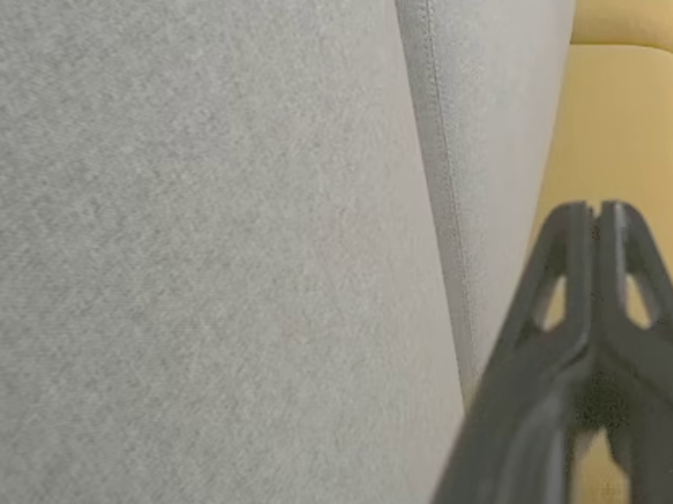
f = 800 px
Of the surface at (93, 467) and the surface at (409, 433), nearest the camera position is the surface at (93, 467).
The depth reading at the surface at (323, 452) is 32.3 centimetres.
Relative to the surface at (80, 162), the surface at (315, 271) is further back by 11.2 centimetres.
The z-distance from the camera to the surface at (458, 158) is 72.7 centimetres.
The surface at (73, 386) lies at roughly 20.1 centimetres from the camera.
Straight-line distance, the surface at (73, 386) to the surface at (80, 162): 4.9 centimetres.
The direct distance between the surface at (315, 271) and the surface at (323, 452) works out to 7.0 centimetres.
